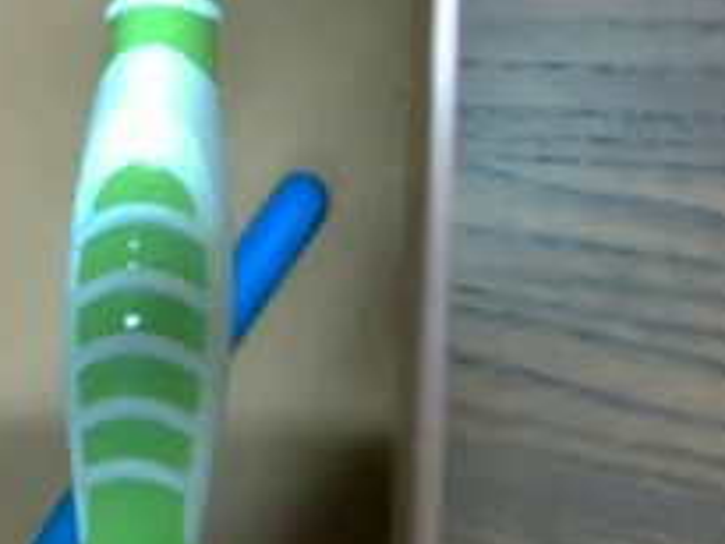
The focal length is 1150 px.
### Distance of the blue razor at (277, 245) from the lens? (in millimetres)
220 mm

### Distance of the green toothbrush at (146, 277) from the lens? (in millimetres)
86 mm

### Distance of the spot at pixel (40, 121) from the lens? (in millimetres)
226 mm

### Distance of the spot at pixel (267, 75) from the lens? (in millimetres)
227 mm

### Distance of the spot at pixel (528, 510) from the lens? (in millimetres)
223 mm

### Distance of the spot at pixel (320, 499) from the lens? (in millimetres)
222 mm

